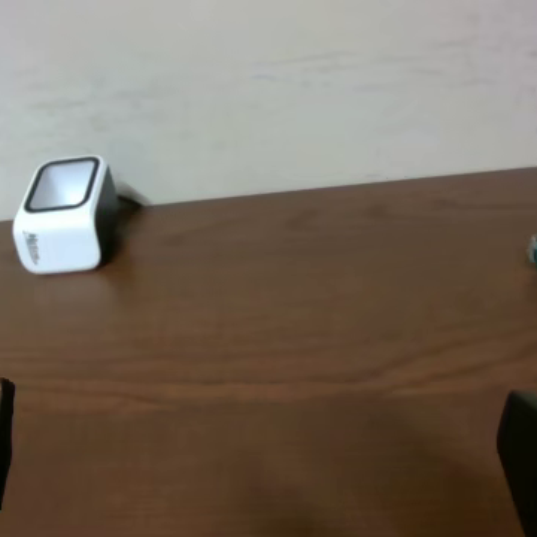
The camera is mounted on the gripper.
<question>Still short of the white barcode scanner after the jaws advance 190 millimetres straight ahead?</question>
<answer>Yes.</answer>
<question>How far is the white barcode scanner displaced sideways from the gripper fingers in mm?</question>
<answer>179 millimetres to the left.</answer>
